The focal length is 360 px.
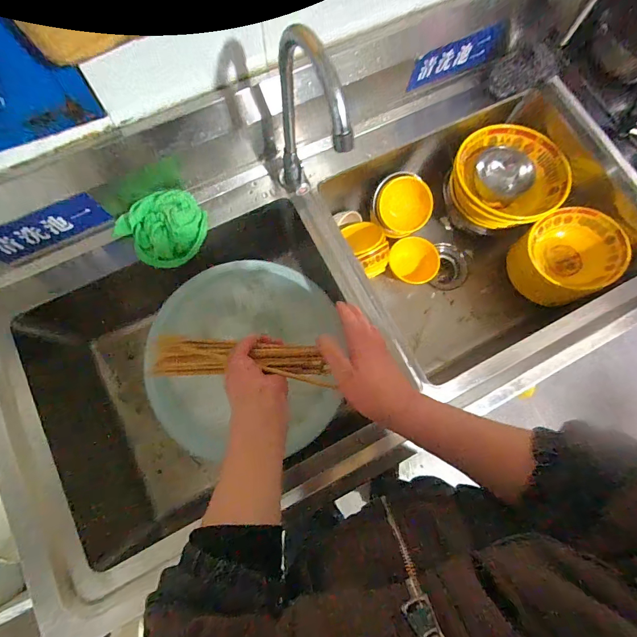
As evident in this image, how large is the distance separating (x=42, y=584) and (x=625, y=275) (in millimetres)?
1055

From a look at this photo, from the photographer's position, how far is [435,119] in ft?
2.345

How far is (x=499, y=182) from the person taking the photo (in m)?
0.773

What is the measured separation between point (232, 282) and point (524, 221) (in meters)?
0.591

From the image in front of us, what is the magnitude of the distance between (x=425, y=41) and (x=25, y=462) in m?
0.903

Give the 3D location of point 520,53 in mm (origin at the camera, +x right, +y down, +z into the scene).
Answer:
(375, -493, 671)

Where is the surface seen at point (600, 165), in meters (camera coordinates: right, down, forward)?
(0.544, -0.296, 0.699)

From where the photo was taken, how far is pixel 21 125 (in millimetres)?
429

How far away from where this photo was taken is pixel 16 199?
69.2cm

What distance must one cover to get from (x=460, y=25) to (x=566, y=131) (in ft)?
1.021

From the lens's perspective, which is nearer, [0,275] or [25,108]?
[25,108]

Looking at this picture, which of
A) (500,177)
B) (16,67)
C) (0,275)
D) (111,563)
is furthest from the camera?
(500,177)

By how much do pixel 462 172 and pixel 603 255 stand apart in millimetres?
313

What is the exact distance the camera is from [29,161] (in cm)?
49.9

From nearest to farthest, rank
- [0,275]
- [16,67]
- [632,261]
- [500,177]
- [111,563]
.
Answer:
[16,67]
[111,563]
[0,275]
[632,261]
[500,177]

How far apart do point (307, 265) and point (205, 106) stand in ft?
1.216

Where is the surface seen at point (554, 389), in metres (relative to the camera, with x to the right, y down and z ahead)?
(0.892, 0.268, 1.370)

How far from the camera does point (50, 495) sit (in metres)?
0.518

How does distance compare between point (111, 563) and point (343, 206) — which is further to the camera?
point (343, 206)

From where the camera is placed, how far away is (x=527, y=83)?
0.690 meters

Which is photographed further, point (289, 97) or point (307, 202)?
point (307, 202)

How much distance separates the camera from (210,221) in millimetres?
624

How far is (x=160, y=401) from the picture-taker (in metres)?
0.636
